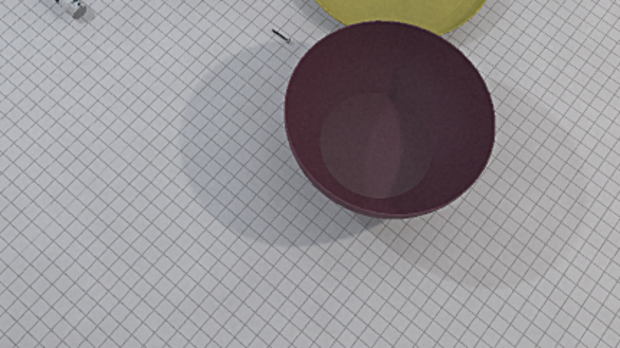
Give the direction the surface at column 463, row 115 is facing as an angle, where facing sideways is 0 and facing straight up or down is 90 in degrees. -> 29
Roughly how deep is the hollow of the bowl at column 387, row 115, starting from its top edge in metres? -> 0.076
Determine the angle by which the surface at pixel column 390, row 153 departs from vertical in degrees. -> 90
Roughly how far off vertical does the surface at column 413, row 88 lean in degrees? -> 40
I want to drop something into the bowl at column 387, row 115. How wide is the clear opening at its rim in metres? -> 0.187
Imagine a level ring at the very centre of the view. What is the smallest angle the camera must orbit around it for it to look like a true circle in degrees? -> 20
